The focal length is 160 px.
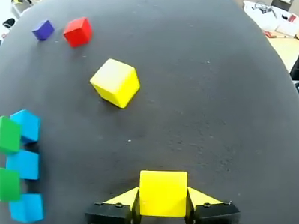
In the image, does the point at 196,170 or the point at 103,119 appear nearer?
the point at 196,170

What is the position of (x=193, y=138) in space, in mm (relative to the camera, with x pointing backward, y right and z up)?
(-133, 39, -23)

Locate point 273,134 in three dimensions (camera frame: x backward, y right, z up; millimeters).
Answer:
(-123, 126, -19)

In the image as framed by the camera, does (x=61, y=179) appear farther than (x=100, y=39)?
No

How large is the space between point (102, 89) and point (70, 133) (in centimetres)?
6.3

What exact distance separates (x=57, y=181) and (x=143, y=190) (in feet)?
0.32

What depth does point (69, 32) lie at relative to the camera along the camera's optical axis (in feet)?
0.59

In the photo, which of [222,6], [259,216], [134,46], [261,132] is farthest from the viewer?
[222,6]

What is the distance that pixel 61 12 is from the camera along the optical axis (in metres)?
0.28

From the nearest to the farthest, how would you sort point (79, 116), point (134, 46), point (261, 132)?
point (261, 132)
point (79, 116)
point (134, 46)

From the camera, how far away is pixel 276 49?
112.5 cm

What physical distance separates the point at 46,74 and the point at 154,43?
162 millimetres

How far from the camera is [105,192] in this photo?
124 mm

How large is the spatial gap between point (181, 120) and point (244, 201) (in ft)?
0.32

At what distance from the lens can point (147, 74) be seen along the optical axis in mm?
166

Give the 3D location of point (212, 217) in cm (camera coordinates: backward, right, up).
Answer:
(-6.1, 3.1, -5.2)

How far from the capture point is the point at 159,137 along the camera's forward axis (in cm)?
13.8

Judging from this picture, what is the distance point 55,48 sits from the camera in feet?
0.71

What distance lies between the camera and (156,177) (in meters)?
0.10

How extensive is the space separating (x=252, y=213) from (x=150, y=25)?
257 mm

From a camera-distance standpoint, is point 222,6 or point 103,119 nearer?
point 103,119

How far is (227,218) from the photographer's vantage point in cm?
5.9
